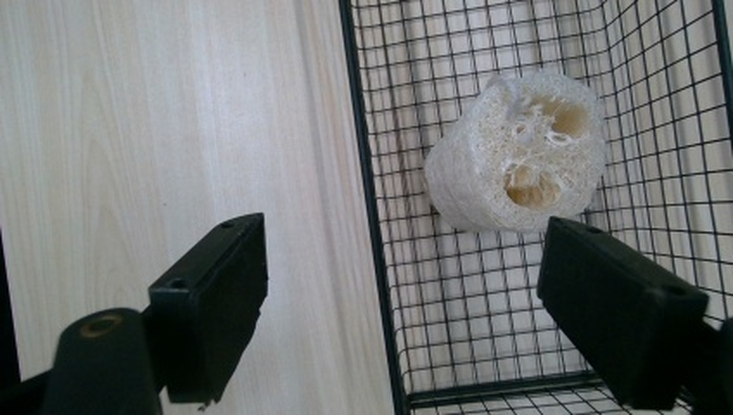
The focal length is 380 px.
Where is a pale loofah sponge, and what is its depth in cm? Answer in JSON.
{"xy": [516, 163], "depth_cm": 14.3}
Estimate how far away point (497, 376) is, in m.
0.225
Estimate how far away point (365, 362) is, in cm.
22.8
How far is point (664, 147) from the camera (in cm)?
21.8
